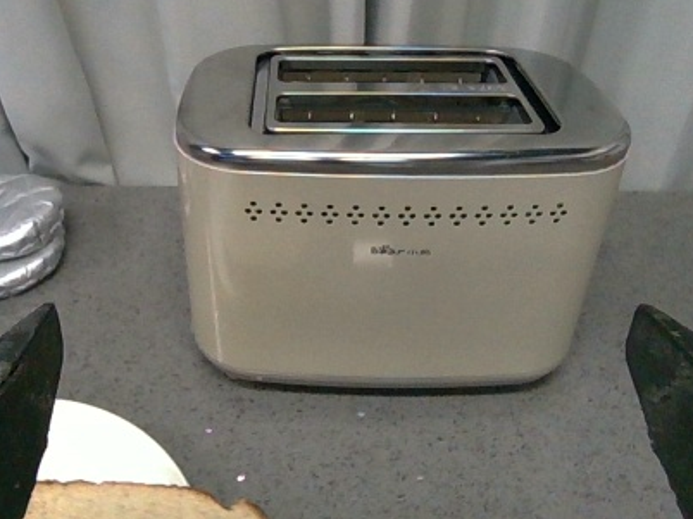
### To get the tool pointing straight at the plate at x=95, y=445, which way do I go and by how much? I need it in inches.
4 to the left and 10 down

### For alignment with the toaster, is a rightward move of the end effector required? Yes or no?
yes

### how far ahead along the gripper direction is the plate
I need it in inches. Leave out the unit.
7

